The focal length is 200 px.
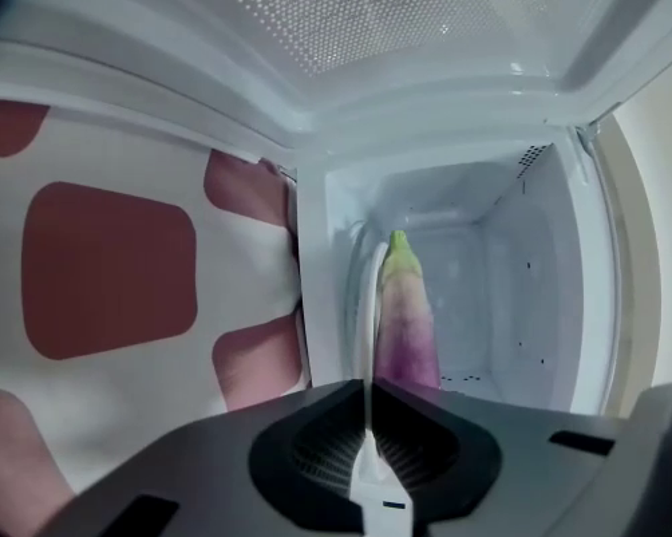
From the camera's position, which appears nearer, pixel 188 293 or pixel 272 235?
pixel 188 293

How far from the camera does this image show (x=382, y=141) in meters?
0.12

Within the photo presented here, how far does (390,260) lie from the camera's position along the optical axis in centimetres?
14.1

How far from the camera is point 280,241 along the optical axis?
0.551ft

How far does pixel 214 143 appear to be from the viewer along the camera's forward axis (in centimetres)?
10.2

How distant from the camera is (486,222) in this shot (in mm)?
269

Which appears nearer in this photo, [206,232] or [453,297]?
[206,232]

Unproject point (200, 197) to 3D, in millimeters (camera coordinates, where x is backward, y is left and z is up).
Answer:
(-107, 80, 42)

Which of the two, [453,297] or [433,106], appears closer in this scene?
[433,106]

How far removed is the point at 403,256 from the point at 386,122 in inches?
3.54

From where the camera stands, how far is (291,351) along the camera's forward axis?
16.4cm

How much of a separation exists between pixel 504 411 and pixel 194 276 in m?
0.15

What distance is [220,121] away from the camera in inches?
3.40

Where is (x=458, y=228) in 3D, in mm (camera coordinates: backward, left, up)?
(-318, -216, 74)

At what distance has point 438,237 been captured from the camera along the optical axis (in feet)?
1.10

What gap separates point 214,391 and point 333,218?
0.14m

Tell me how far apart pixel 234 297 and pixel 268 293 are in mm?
30

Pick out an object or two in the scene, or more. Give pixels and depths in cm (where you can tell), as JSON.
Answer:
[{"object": "eggplant", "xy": [408, 319], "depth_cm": 12.3}, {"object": "plate", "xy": [364, 319]}]
